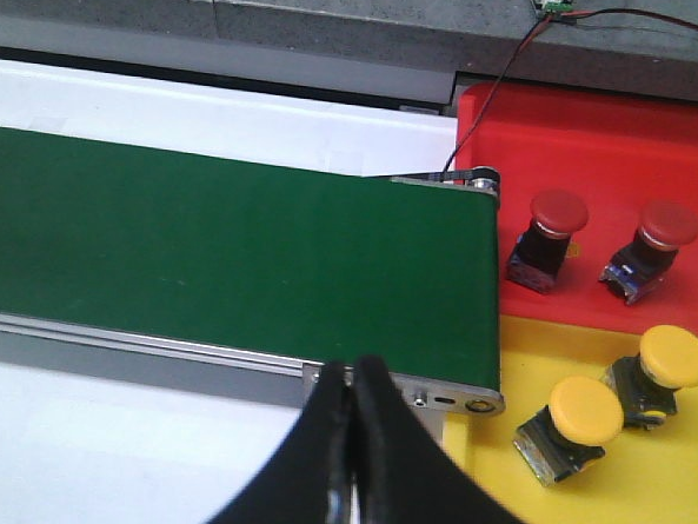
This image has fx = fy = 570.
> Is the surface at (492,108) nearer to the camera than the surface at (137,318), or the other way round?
the surface at (137,318)
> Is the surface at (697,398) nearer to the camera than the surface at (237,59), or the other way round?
the surface at (697,398)
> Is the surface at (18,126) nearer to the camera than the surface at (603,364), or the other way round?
the surface at (603,364)
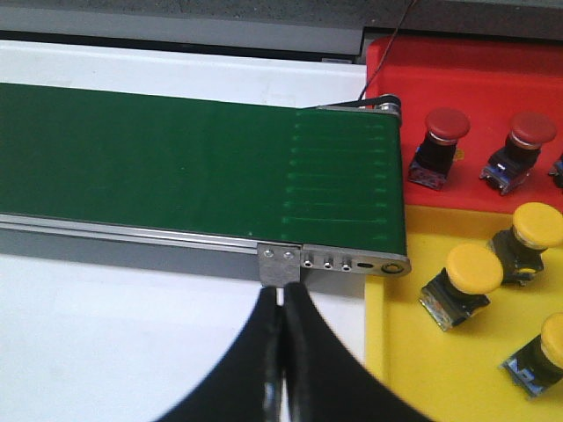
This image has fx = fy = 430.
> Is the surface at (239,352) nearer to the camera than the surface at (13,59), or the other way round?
the surface at (239,352)
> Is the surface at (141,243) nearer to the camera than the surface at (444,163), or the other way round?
the surface at (141,243)
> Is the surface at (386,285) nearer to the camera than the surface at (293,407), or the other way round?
the surface at (293,407)
